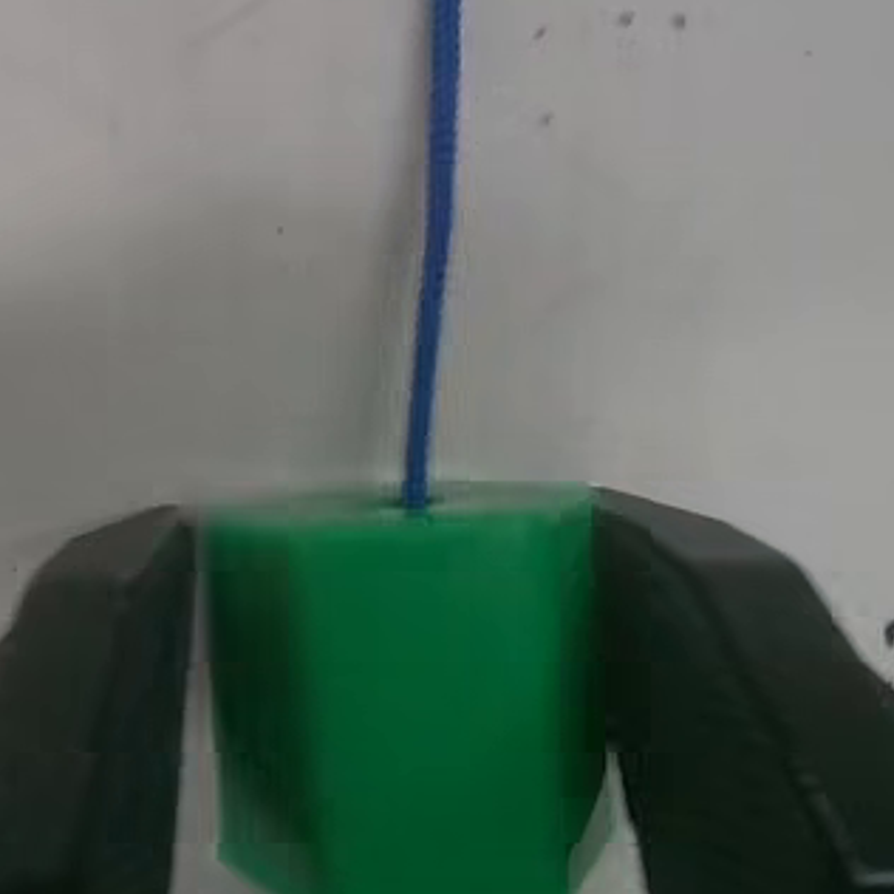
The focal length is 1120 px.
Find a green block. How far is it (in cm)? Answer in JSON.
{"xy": [405, 669], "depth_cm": 8.1}
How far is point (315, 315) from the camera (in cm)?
10.1
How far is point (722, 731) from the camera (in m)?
0.067
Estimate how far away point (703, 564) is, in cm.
7.5
